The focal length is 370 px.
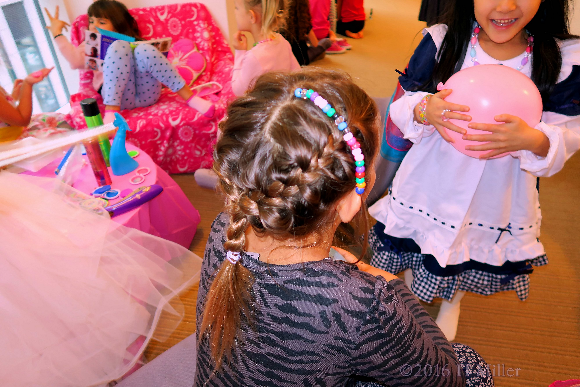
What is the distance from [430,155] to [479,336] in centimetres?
86

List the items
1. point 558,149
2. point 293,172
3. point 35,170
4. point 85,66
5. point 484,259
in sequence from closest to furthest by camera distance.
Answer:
point 293,172
point 558,149
point 484,259
point 35,170
point 85,66

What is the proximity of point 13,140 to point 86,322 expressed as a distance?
1033mm

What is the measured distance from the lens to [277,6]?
188 cm

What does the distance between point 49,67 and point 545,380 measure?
3555 millimetres

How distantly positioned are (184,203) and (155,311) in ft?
2.35

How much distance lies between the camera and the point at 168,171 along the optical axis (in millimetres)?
2412

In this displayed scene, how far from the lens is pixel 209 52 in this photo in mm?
2674

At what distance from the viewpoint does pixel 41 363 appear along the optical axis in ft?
2.96

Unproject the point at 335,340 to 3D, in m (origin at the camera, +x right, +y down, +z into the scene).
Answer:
(0.07, 0.24, 0.59)

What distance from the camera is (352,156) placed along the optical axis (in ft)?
1.96

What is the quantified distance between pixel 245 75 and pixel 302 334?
5.20 ft

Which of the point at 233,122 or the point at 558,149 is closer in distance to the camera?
the point at 233,122

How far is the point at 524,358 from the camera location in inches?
54.9

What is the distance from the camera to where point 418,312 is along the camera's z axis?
2.65ft

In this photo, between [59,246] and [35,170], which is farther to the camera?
[35,170]

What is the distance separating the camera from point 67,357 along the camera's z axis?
3.11ft

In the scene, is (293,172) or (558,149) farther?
(558,149)

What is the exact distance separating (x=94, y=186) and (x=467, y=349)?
1.43m

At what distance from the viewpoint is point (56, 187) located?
1.29 meters

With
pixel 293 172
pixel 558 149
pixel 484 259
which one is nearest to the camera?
pixel 293 172

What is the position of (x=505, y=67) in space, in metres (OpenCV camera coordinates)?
(0.52, -0.31, 0.89)

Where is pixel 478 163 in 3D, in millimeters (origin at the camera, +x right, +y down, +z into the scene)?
(532, -84, 1036)
